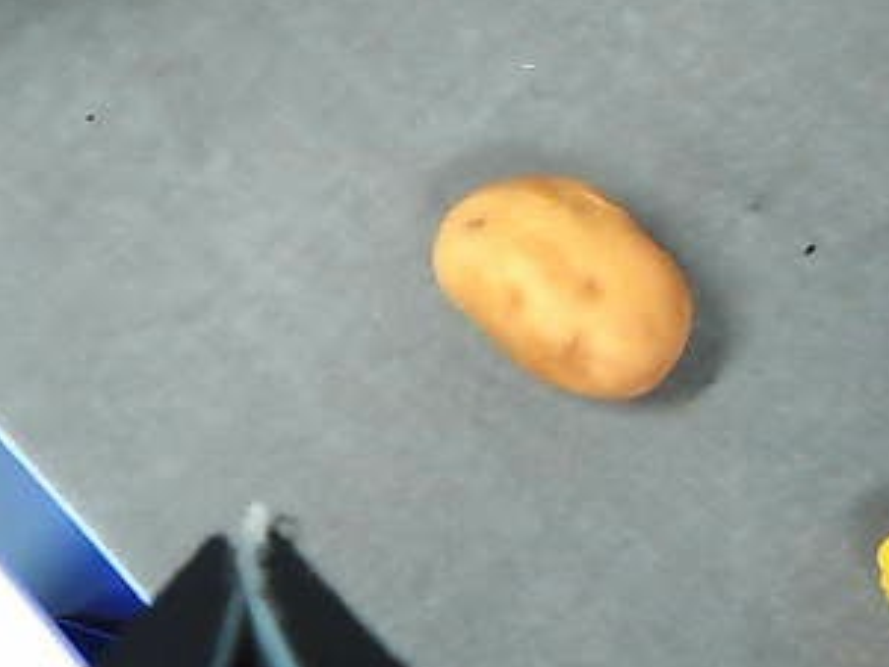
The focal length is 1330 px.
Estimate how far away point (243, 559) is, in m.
0.12
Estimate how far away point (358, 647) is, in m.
0.10
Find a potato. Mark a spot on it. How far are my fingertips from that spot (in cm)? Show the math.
Where the fingertips would meet: pixel (249, 565), depth ≈ 13.4 cm
Potato: pixel (539, 255), depth ≈ 43.2 cm
Forward = object depth - fingertip depth = 43.2 - 13.4 = 29.8 cm
Right of the fingertips ≈ 9.4 cm
Down from the fingertips ≈ -4.3 cm
Total distance = √(forward² + right² + down²) = √(29.8² + 9.4² + (-4.3)²) = 31.5 cm
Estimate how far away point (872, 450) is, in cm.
44.1
